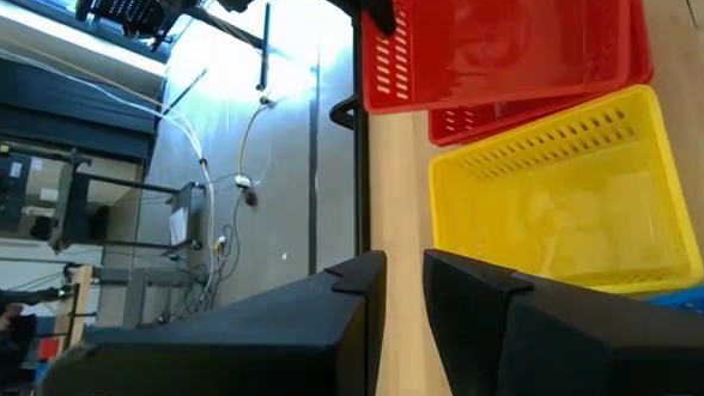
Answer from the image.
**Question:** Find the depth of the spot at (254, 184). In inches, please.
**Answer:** The camera is 91.8 in from the spot at (254, 184).

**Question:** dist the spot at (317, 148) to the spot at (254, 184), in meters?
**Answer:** roughly 0.579 m

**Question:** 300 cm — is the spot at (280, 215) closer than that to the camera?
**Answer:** Yep.

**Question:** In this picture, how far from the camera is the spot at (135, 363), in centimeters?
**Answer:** 3.8 cm.

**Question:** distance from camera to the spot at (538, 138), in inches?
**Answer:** 10.7 in.

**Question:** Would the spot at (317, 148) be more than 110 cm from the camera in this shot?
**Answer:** Yep.

